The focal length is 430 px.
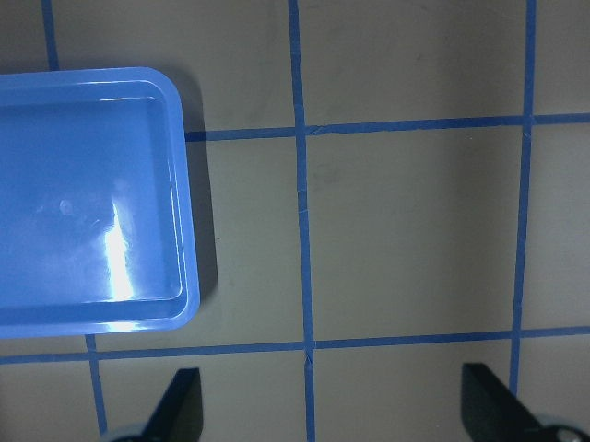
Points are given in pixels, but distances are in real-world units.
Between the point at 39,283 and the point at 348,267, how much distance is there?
1.122 ft

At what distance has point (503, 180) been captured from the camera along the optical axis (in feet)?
1.506

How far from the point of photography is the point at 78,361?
49.1 centimetres

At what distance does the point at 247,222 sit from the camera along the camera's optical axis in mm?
464

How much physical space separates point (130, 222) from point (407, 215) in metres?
0.298

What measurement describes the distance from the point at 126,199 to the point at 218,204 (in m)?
0.096

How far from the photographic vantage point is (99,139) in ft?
1.455

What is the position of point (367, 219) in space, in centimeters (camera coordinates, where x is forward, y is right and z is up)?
(46.5, 7.6, 0.2)

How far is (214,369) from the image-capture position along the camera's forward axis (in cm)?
49.5

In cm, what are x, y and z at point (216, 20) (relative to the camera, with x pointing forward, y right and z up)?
(42.4, -8.0, 19.9)

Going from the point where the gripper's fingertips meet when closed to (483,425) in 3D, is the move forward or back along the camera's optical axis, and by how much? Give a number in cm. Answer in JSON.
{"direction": "back", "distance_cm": 3.2}

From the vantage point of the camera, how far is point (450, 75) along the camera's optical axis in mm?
438

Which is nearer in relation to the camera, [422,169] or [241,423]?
[422,169]

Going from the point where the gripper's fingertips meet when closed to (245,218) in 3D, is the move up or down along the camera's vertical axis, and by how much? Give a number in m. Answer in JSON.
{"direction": "up", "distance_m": 0.060}

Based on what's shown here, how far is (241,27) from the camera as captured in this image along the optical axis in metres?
0.426

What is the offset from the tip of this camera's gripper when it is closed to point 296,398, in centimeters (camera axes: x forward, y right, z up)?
(34.4, -1.2, -15.1)

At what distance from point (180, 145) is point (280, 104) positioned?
110 millimetres

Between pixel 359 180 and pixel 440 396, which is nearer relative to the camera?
pixel 359 180

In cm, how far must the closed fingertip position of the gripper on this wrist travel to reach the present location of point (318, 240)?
31.1

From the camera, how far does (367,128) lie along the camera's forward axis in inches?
17.58

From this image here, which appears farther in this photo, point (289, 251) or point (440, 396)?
point (440, 396)

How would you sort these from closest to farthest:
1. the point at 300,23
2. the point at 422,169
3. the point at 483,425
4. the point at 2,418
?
the point at 483,425 < the point at 300,23 < the point at 422,169 < the point at 2,418

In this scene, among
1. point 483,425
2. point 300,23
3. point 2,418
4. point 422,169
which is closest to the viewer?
point 483,425

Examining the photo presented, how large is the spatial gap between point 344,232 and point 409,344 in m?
0.154

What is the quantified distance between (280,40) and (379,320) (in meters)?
0.319

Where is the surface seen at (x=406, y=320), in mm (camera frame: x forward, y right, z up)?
(488, 124, -114)

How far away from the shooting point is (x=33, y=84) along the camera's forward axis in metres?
0.405
